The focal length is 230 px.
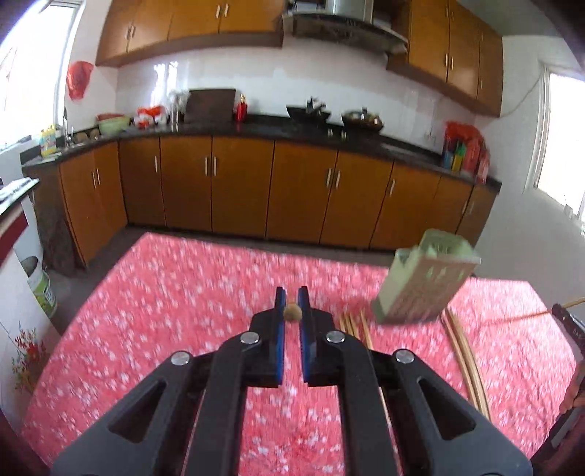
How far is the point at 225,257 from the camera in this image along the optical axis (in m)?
0.418

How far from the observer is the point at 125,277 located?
31.9cm

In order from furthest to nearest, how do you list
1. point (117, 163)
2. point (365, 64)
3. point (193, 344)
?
point (365, 64) > point (117, 163) > point (193, 344)

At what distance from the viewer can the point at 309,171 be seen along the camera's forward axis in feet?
4.467

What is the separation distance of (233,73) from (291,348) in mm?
1999

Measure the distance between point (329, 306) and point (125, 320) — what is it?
1.064ft

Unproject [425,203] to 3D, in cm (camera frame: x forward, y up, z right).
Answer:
(146.7, 26.7, 100.9)

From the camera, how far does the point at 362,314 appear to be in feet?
1.128

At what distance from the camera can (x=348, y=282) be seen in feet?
1.340

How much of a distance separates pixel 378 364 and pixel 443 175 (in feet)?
5.761

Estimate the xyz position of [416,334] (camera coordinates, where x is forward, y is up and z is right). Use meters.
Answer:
(0.314, -0.160, 0.211)

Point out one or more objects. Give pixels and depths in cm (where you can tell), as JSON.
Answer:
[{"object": "pink floral tablecloth", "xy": [164, 293], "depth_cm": 31.6}, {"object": "bucket", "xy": [42, 289]}, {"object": "pale perforated utensil holder", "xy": [420, 289], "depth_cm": 28.2}, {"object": "chopstick", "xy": [292, 311], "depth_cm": 12.0}]

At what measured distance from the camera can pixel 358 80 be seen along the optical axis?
150.1 cm

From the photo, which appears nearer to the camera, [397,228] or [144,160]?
[144,160]

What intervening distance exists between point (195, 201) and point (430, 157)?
2123 mm

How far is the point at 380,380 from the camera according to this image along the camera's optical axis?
6.4 centimetres

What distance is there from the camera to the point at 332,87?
154.4cm

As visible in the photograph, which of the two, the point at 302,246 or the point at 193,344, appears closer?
the point at 193,344
